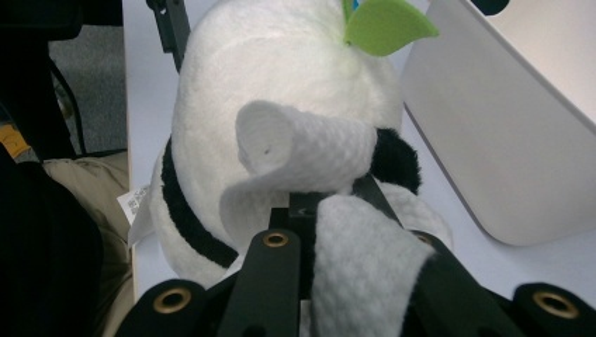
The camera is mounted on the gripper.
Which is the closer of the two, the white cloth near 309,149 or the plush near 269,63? the white cloth
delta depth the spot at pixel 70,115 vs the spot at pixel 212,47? 1.045m
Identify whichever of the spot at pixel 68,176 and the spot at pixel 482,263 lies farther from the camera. the spot at pixel 68,176
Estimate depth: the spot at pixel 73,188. 0.388m
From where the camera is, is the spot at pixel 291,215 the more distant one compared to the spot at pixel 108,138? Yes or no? no
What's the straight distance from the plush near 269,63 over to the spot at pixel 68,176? 0.398m
